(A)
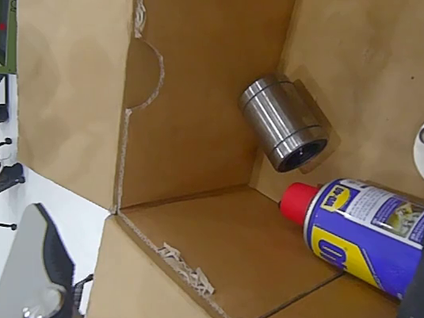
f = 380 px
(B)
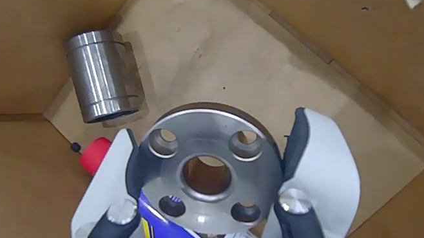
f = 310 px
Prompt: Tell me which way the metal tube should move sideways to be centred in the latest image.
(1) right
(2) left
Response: (1)

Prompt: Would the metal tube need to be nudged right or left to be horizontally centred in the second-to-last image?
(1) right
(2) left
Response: (2)

